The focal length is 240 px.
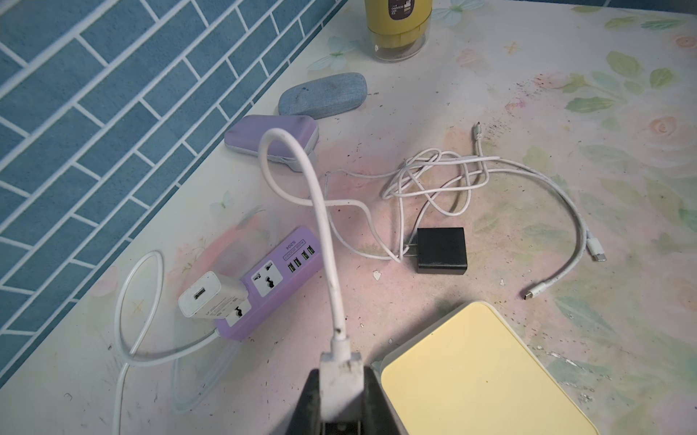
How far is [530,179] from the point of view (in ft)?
0.996

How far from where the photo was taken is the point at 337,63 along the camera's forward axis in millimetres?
484

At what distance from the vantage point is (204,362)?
1.015 feet

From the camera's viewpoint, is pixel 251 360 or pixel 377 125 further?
pixel 377 125

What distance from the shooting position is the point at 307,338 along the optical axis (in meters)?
0.291

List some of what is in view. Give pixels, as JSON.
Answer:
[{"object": "cable", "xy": [324, 226]}]

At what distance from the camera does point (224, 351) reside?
0.309m

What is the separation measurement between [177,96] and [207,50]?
8.6 centimetres

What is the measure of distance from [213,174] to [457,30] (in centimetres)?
50.4

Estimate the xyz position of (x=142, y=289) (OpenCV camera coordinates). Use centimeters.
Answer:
(-30.6, 8.1, 37.8)

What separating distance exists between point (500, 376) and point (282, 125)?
1.300 feet

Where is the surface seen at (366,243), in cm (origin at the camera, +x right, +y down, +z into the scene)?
(3.4, 1.4, 32.0)

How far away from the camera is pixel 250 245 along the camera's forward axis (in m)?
0.363

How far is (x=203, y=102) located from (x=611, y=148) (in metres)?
0.597

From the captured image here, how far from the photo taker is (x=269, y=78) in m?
0.504

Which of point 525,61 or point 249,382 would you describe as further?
point 525,61

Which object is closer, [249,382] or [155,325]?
[249,382]

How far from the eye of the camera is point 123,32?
1.043 ft
